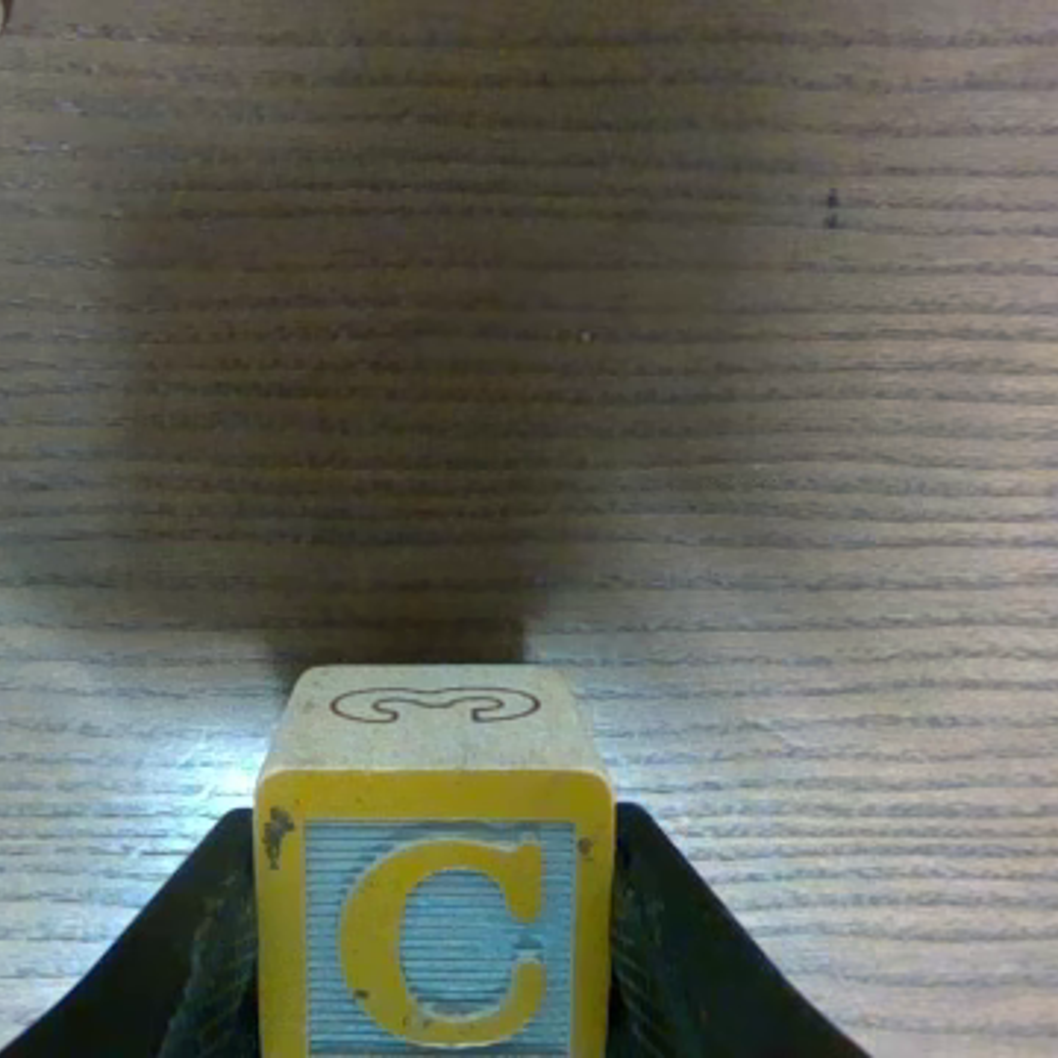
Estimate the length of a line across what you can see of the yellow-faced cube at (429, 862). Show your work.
Actual size: about 2.8 cm
Opposite edges: (257, 862), (612, 862)
Size in the image = 612 - 257 = 355 px
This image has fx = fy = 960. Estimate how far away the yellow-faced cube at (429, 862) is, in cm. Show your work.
Depth = focal length * actual size / size in the image = 960 * 2.8 / 355 = 7.6 cm
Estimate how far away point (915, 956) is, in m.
0.134
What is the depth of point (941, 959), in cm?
13.5
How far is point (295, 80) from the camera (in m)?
0.107
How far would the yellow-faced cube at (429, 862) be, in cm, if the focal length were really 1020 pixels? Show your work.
Depth = focal length * actual size / size in the image = 1020 * 2.8 / 355 = 8.0 cm
